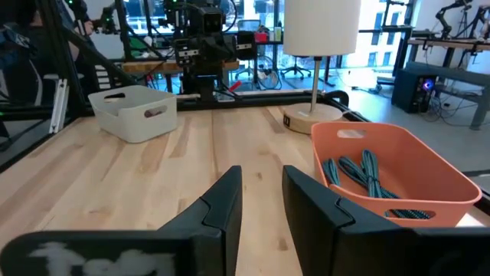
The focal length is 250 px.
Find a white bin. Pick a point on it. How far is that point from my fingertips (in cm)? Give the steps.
Where the fingertips would meet: at (268, 179), depth ≈ 10.9 cm
White bin: at (135, 110), depth ≈ 50.0 cm
Ahead = object depth − fingertip depth = 50.0 − 10.9 = 39.1 cm
Right of the fingertips ≈ -22.9 cm
Down from the fingertips ≈ -7.2 cm
Total distance = √(ahead² + right² + down²) = √(39.1² + (-22.9)² + (-7.2)²) = 45.9 cm
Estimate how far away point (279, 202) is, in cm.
35.4
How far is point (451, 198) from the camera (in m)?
0.276
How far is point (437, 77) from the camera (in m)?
3.196
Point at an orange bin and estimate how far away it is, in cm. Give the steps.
Location: (434, 190)
Edges: (312, 131), (467, 210)
Size in pixels = √((467 − 312)² + (210 − 131)²) = 174 px
Actual size ≈ 21.3 cm
Distance = focal length × actual size ÷ size in pixels = 250 × 21.3 ÷ 174 = 30.6 cm
